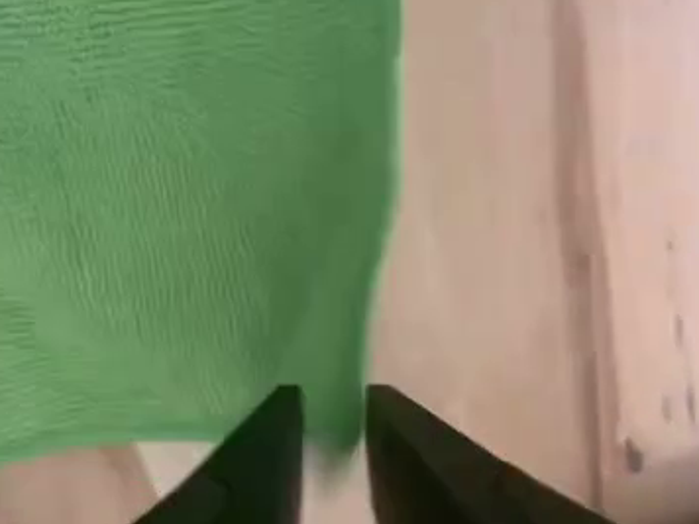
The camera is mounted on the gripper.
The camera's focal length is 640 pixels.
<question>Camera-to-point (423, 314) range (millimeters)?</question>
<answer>186mm</answer>
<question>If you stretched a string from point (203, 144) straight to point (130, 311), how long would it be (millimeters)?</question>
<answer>45mm</answer>
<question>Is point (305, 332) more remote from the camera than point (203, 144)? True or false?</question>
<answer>true</answer>
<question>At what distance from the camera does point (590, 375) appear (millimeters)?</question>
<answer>212mm</answer>
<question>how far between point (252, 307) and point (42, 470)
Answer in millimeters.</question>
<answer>73mm</answer>
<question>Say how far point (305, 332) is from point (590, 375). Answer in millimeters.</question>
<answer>99mm</answer>
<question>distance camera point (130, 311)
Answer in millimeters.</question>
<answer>155mm</answer>
